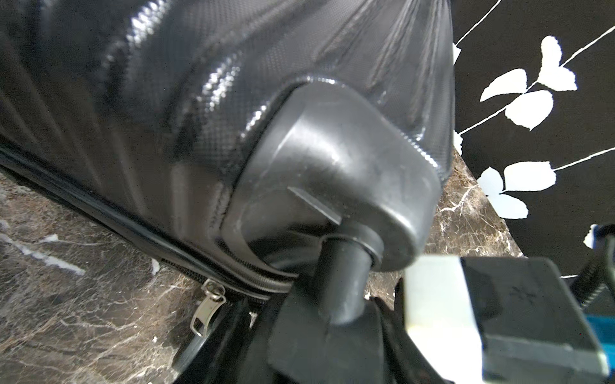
how far is the silver zipper slider off the gripper centerline, left or right, in millimetres?
My estimate is 94 millimetres to the left.
how far till the fingertips are even with the silver zipper slider
Give it in millimetres.
70 millimetres from the fingertips.
